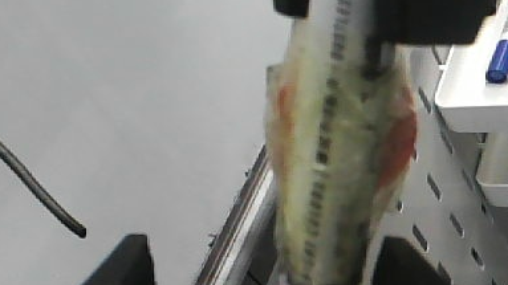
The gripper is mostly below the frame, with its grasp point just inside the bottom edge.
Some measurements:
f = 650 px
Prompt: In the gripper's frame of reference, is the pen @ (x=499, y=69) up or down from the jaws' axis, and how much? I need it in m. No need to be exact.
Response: 0.07 m down.

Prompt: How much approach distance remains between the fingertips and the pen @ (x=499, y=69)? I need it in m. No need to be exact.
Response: 0.33 m.

